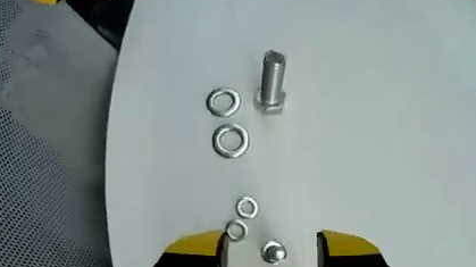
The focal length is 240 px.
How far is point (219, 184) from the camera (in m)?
0.211
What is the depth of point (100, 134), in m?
0.250
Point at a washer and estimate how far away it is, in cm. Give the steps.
Position in the image: (231, 140)
Endpoints: (213, 140), (249, 140)
Span in the image = 249 - 213 = 36 px
Actual span ≈ 3.5 cm
Depth = focal length × actual span / span in the image = 240 × 3.5 / 36 = 23.3 cm
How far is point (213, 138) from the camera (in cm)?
23.3
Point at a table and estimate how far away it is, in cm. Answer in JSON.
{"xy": [395, 83], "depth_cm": 28.4}
